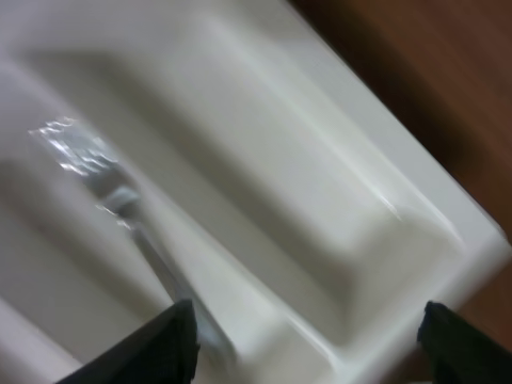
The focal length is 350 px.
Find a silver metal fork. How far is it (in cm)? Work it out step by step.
Pixel: (82, 154)
Endpoints: (54, 120), (232, 344)
Size in pixels = √((232 - 54)² + (344 - 120)²) = 286 px
Physical size ≈ 19.0 cm
Distance from the camera = focal length · physical size / size in pixels = 350 · 19.0 / 286 = 23.3 cm
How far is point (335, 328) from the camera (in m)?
0.208
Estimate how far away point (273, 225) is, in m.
0.236
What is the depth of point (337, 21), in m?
0.229
